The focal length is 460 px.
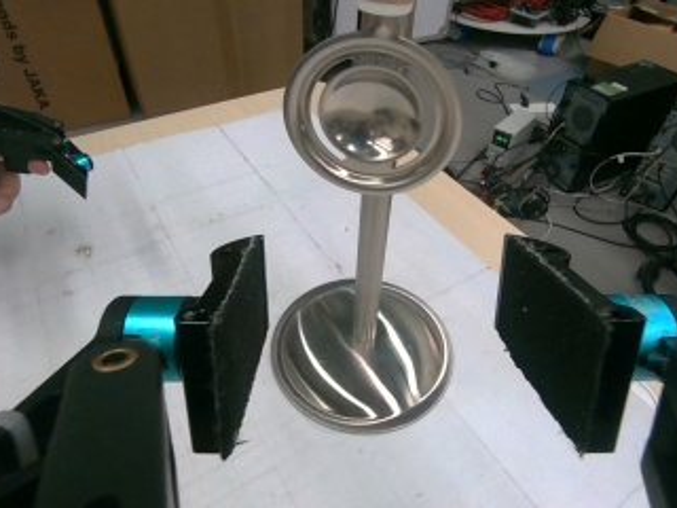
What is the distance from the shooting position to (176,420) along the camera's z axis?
33.0 cm

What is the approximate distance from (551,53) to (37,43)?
2.498 m

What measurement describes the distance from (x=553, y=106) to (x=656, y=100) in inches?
22.90

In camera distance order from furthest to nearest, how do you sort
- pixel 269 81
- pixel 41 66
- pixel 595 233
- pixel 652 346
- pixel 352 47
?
pixel 269 81, pixel 41 66, pixel 595 233, pixel 352 47, pixel 652 346

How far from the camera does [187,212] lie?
0.501m

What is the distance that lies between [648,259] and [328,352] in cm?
143.2

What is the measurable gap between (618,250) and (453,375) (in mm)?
1347

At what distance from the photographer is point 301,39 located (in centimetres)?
203.6

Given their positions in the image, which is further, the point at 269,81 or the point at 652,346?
the point at 269,81

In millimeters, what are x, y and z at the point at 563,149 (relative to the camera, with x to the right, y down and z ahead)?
(779, -362, 1587)

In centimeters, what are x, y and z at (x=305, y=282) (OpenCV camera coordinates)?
(-3.0, 2.7, 43.0)

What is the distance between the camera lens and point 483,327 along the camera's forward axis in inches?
15.65

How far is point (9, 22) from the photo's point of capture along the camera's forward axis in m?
1.555

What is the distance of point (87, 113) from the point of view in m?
1.868

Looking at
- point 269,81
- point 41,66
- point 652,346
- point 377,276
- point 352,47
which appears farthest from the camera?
point 269,81

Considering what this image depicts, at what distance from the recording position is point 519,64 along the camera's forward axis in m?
2.474

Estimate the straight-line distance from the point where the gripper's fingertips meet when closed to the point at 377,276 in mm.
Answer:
209

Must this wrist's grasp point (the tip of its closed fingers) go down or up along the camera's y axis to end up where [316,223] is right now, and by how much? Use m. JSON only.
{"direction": "up", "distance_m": 0.039}

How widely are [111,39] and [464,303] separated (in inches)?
75.46

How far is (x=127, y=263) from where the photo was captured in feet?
1.453

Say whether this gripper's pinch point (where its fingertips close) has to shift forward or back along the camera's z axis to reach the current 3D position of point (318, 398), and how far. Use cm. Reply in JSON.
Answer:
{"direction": "forward", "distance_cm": 22.8}

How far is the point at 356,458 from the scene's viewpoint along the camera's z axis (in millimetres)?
314

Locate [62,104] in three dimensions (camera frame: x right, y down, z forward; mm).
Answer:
(-1090, -589, 1798)

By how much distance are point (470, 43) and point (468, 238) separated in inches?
101.81

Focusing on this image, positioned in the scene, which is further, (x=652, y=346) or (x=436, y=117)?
(x=436, y=117)

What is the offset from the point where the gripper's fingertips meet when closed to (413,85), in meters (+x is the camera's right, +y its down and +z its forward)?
(0.028, -0.088, 0.109)

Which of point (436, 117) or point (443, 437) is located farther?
point (443, 437)
